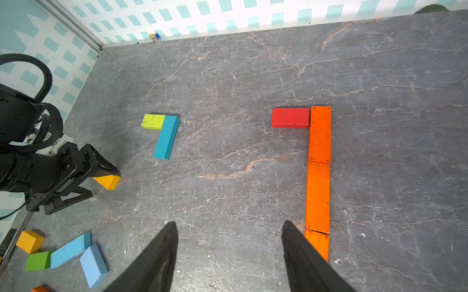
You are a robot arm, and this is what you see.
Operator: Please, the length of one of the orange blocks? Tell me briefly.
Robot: About 8.8 cm.
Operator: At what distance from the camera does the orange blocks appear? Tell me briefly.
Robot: The orange blocks sit about 25.8 cm away.
